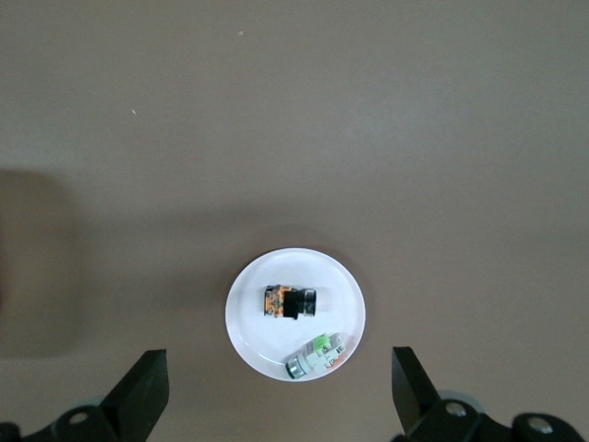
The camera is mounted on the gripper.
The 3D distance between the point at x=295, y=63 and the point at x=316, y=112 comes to 6.4 cm.
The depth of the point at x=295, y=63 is 47.1 cm.
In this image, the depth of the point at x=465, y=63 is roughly 46.7 cm.
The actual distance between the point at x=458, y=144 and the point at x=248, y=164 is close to 27.0 cm.
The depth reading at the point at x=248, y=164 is 49.1 cm.
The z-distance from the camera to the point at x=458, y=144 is 48.2 cm.
